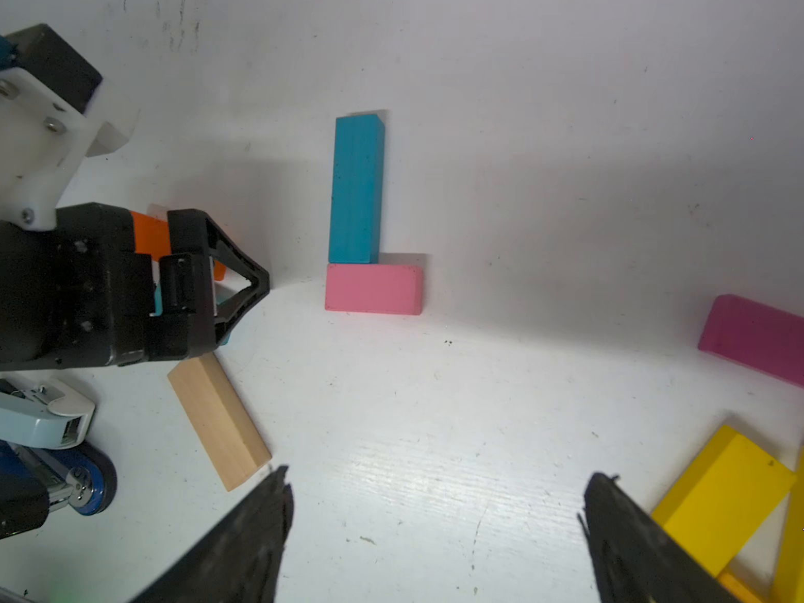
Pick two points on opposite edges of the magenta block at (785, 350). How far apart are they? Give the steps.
Real size ≈ 2.9 cm
Endpoints: (776, 377), (798, 316)
Size in the image = sqrt((798 - 776)^2 + (377 - 316)^2) = 65 px
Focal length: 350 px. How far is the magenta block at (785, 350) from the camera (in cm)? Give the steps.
Distance = focal length * real size / size in the image = 350 * 2.9 / 65 = 15.6 cm
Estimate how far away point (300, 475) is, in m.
0.230
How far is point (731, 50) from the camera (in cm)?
19.1
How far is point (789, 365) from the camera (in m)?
0.163
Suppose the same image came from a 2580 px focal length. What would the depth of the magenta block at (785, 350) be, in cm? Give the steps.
Distance = focal length * real size / size in the image = 2580 * 2.9 / 65 = 115.1 cm
